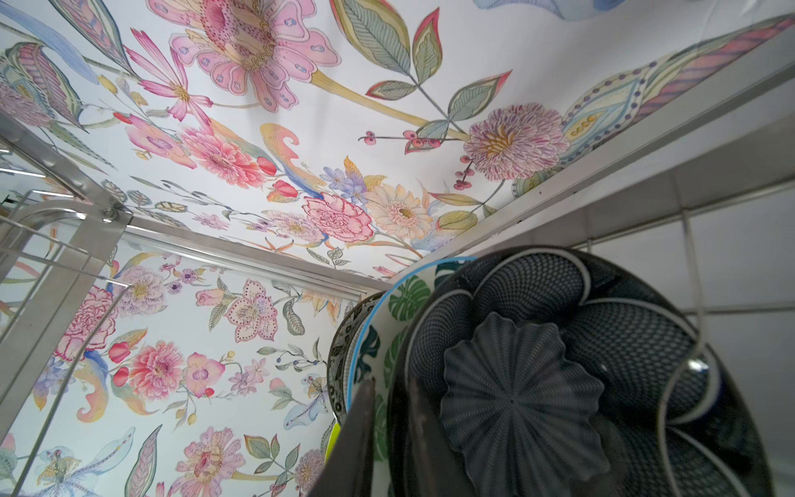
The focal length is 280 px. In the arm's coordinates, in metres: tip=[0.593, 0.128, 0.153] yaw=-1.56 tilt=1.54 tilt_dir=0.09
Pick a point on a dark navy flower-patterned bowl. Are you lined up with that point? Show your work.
Dark navy flower-patterned bowl: at (516, 400)
Going straight down, the gripper lands at: (552, 435)
Gap right in the picture ≈ 0.000 m
Gap up in the picture ≈ 0.011 m
Picture right, in the arm's axes = (cos(yaw), sin(yaw)) = (cos(-1.56), sin(-1.56)) = (0.011, -1.000)
Picture up, in the arm's axes = (-sin(yaw), cos(yaw)) = (1.000, 0.011)
Move = gap right × picture right + gap up × picture up = 0.000 × (0.011, -1.000) + 0.011 × (1.000, 0.011) = (0.011, 0.000) m
Goal = tip + move = (0.593, 0.128) + (0.011, 0.000) = (0.604, 0.128) m
Length of the move = √(0.011² + 0.000²) = 0.011 m
Lined up (within 0.02 m)? 0.011 < 0.02, so yes
